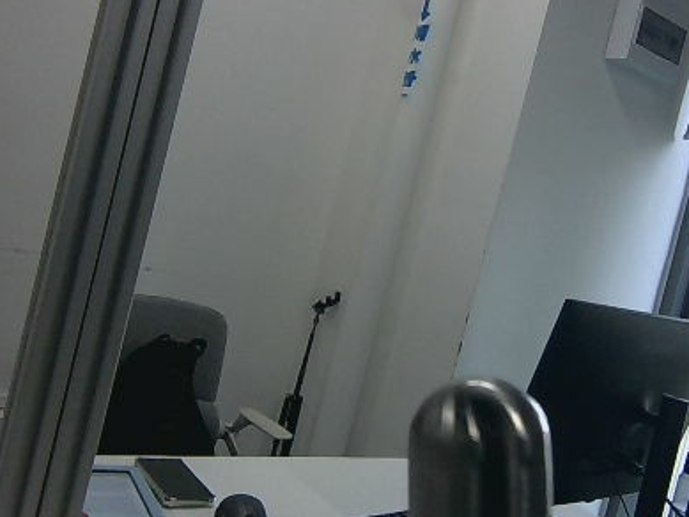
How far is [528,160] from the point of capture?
2514 millimetres

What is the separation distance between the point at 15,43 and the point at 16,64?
58 mm

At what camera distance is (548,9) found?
2.423 m

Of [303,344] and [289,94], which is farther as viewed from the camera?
[303,344]

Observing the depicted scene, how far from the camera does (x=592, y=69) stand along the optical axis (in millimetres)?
2591

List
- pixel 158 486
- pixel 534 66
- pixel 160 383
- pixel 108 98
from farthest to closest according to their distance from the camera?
pixel 534 66, pixel 160 383, pixel 158 486, pixel 108 98

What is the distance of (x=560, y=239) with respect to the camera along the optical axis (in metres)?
2.666

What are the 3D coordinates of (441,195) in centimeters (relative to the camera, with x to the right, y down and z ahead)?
(31.7, -20.5, 266.4)

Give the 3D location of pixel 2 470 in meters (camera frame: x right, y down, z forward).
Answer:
(-0.232, 0.144, 0.589)

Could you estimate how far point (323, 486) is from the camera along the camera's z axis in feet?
4.843

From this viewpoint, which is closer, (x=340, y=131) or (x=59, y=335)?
(x=59, y=335)

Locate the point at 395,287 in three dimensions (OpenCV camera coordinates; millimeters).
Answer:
(174, 99, 2781)

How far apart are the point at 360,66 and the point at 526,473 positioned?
2919mm

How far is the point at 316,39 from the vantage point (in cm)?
282.8

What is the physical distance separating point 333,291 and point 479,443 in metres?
2.876

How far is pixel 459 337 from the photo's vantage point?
2516mm

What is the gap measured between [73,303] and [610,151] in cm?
243.2

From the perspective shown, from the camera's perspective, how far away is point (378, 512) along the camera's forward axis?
1.407m

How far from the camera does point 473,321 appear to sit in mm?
2517

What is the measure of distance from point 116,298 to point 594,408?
0.818 meters

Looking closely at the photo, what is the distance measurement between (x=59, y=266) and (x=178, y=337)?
1589 mm

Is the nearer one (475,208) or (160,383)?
(160,383)

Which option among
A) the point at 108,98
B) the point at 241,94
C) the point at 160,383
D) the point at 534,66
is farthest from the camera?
the point at 241,94
